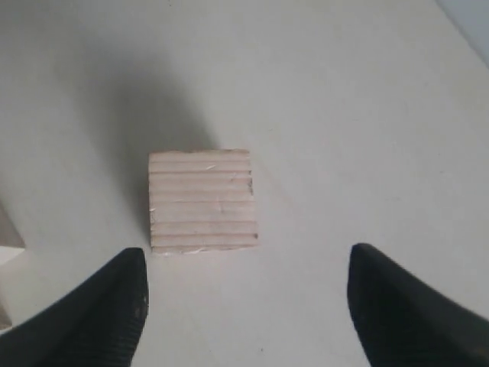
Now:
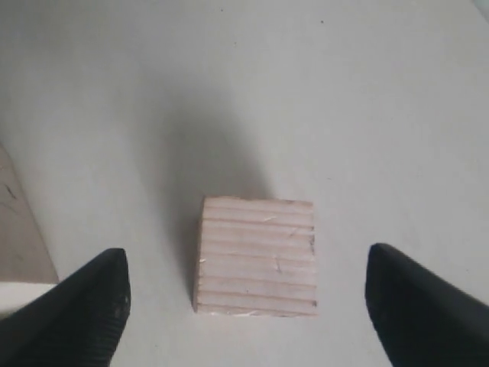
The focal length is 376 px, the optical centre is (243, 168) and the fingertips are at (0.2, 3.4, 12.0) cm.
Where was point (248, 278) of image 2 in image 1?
[195, 220]
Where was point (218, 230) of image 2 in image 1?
[164, 182]
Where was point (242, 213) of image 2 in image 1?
[185, 165]
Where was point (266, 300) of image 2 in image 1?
[213, 237]
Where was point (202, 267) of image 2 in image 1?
[152, 215]
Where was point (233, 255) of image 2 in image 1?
[180, 202]
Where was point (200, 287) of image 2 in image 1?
[152, 233]
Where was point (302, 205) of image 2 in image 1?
[240, 152]
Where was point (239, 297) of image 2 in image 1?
[189, 237]
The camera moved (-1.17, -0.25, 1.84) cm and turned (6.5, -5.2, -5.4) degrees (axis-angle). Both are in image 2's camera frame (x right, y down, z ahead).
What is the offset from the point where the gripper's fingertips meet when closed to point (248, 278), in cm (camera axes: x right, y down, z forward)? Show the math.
In image 1: (195, 220)
Lens distortion: small
Without the rotation = (195, 220) rotated by (-6.5, 5.2, 5.4) degrees = (222, 260)
Parallax in x = 222 − 248 = -26 px
Pixels from centre = 222 − 243 = -21 px
Depth = (focal length × move right − pixels from centre × move ahead) / parallax = (376 × (-1.17) − (-21) × 1.84) / (-26) = (-439.92 − (-38.64)) / (-26) = -401.28 / (-26) = 15.4 cm
Right of the camera = (x − centre x) × depth / focal length = (248 − 243) × 15.4 / 376 = 0.2 cm
Down from the camera = (y − centre y) × depth / focal length = (278 − 168) × 15.4 / 376 = 4.5 cm
Offset = (right, down, depth) − fingertips = (0.2, 4.5, 15.4) − (0.2, 3.4, 12.0) = (0.0, 1.1, 3.4) cm
If I closed now, would that point be between the fingertips? no
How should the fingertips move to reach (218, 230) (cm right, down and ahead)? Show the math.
In image 1: (164, 182)
Lens distortion: small
Without the rotation = (164, 182) rotated by (-6.5, 5.2, 5.4) degrees = (196, 219)
Parallax in x = 196 − 218 = -22 px
Pixels from centre = 196 − 243 = -47 px
Depth = (focal length × move right − pixels from centre × move ahead) / parallax = (376 × (-1.17) − (-47) × 1.84) / (-22) = (-439.92 − (-86.48)) / (-22) = -353.44 / (-22) = 16.1 cm
Right of the camera = (x − centre x) × depth / focal length = (218 − 243) × 16.1 / 376 = -1.1 cm
Down from the camera = (y − centre y) × depth / focal length = (230 − 168) × 16.1 / 376 = 2.7 cm
Offset = (right, down, depth) − fingertips = (-1.1, 2.7, 16.1) − (0.2, 3.4, 12.0) = (-1.3, -0.7, 4.1) cm
If I closed now, would that point be between the fingertips? no
